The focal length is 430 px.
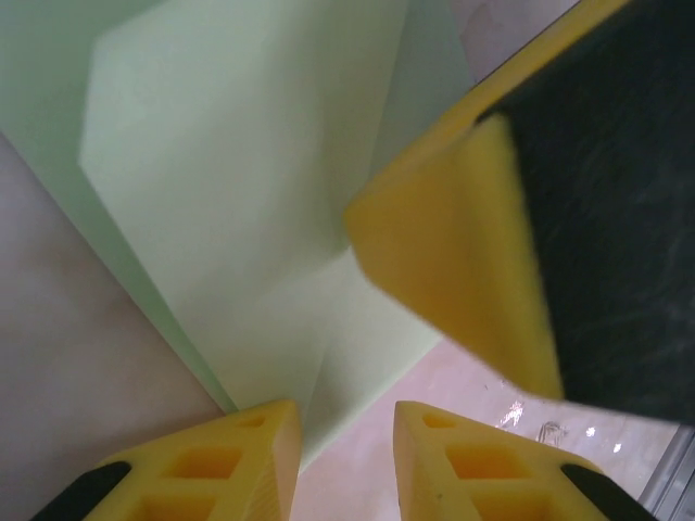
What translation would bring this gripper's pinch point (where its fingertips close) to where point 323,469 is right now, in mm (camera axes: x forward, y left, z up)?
(8, 5, -15)

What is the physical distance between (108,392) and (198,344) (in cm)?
1.7

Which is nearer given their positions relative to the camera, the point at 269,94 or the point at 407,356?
the point at 269,94

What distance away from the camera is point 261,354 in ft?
0.290

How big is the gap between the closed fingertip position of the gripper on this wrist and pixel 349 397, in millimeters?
9

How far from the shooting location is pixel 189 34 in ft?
0.236

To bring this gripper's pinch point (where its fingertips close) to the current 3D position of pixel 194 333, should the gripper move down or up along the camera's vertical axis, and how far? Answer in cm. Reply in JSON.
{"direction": "up", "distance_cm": 2.1}

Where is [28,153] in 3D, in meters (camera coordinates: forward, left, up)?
(0.062, 0.046, 0.016)

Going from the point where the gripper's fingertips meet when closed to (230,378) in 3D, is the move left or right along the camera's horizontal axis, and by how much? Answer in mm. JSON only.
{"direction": "left", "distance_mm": 23}

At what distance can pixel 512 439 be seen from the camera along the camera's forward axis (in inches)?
2.81

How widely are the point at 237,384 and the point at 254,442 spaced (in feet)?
0.059

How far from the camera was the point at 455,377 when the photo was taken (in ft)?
0.407

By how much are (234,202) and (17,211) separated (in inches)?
1.31

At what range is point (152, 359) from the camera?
3.01 inches

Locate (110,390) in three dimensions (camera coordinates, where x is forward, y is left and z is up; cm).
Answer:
(7.3, 4.0, -2.2)

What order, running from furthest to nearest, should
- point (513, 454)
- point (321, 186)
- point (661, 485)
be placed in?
point (661, 485)
point (321, 186)
point (513, 454)

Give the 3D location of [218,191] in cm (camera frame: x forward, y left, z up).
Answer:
(7.9, 2.2, 1.3)

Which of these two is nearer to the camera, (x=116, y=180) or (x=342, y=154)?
(x=116, y=180)

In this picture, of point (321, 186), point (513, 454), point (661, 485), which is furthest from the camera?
point (661, 485)

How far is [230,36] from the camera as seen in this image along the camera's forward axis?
0.248 feet

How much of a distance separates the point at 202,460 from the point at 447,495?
4.0 cm

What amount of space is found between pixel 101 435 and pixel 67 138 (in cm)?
5.0

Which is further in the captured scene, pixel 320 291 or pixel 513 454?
pixel 320 291

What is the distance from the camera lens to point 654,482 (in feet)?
0.760

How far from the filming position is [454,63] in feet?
0.350

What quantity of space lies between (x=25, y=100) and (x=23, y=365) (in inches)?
1.57

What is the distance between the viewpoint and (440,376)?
120 mm
